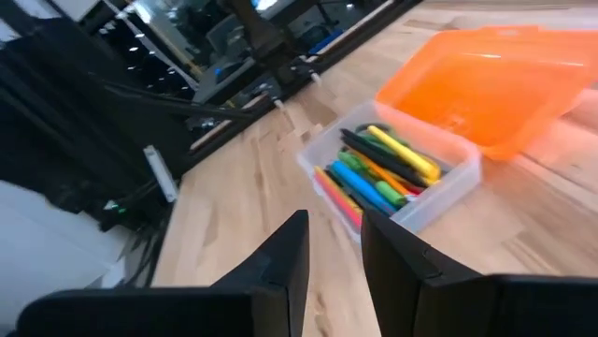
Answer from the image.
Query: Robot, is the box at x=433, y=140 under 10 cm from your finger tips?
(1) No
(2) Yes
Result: (1)
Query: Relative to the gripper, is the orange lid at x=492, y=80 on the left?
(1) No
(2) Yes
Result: (1)
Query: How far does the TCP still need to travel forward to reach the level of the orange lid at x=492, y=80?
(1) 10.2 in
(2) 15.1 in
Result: (1)
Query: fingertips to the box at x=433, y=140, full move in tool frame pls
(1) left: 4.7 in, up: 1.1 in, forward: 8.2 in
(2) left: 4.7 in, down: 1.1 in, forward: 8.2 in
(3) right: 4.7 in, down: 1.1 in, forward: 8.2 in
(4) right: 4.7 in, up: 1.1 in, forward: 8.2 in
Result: (3)
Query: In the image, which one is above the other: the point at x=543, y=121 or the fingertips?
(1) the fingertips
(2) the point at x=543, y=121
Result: (2)
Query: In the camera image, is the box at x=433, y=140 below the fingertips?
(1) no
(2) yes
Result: (1)
